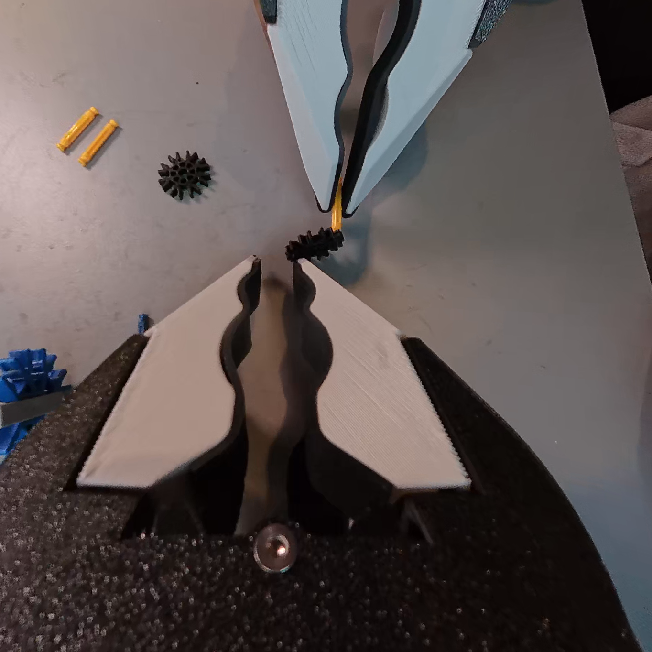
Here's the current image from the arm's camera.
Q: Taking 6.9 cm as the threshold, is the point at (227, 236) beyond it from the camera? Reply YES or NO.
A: YES
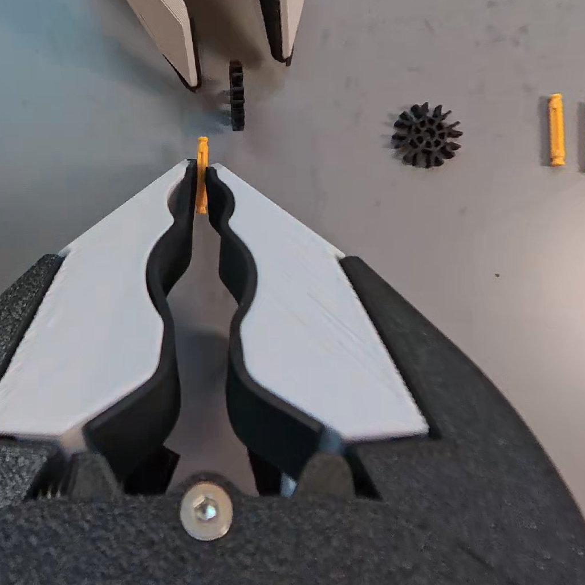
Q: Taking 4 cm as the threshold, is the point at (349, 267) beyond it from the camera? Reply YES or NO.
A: YES
